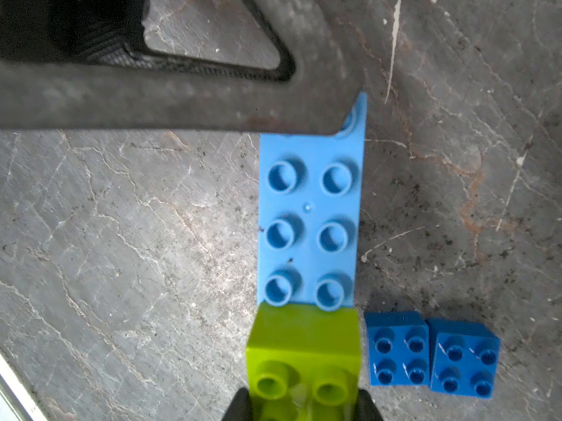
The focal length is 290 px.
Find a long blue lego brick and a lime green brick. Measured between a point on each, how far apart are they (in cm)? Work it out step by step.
Long blue lego brick: pixel (309, 167), depth ≈ 8.6 cm
Lime green brick: pixel (303, 341), depth ≈ 8.3 cm
Gap across the image ≈ 4.7 cm
Depth gap = 8.6 − 8.3 = 0.3 cm
Total distance = √(gap across the image² + depth gap²) = √(4.7² + 0.3²) = 4.7 cm
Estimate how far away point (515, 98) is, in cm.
14.8
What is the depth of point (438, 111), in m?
0.153
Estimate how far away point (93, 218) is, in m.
0.180
